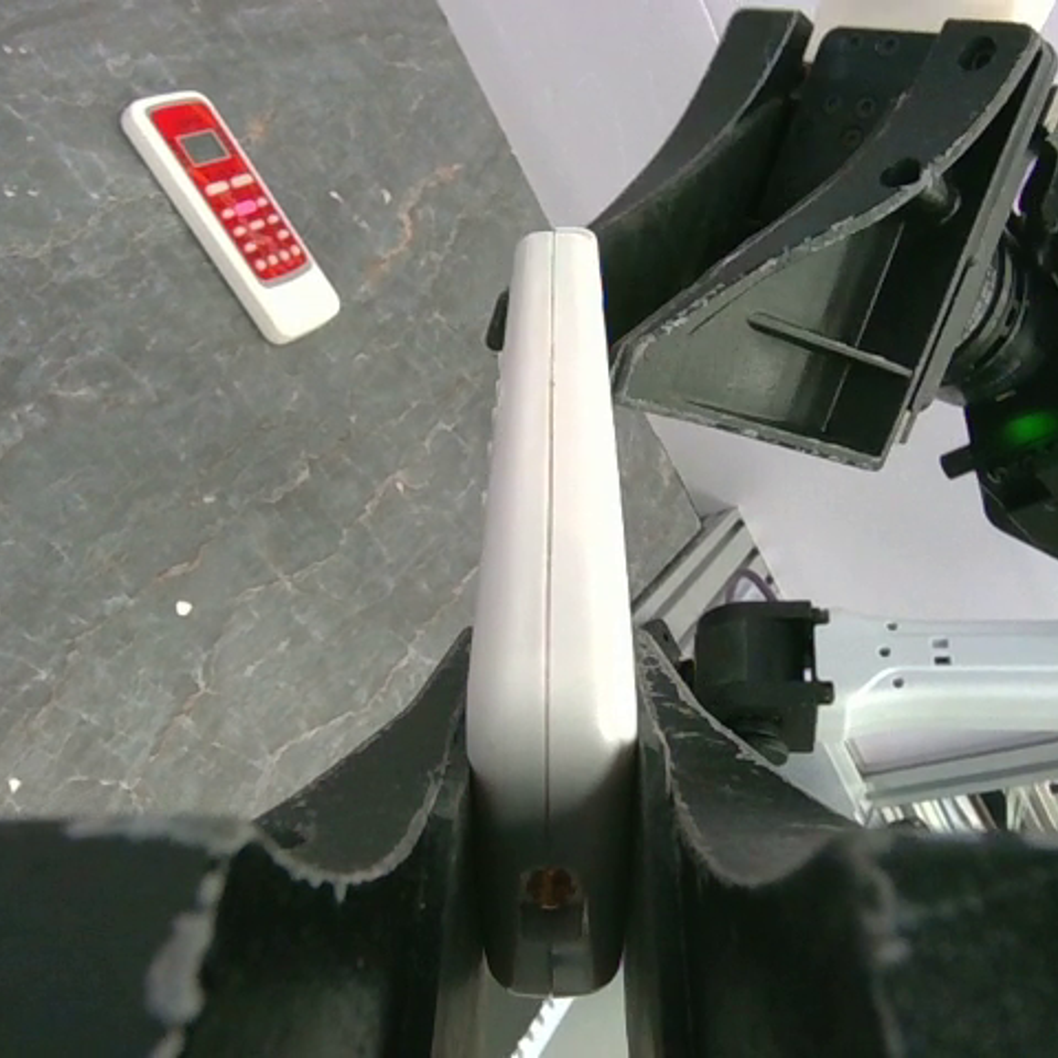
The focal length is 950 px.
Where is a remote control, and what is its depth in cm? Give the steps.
Location: (181, 137)
Opposite edges: (154, 96), (309, 329)
Size in the image = √((309 − 154)² + (329 − 96)²) = 280 px
Physical size ≈ 13.4 cm
Depth = focal length × physical size / size in the image = 950 × 13.4 / 280 = 45.5 cm
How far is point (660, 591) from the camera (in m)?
0.718
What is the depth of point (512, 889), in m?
0.095
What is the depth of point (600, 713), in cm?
9.3
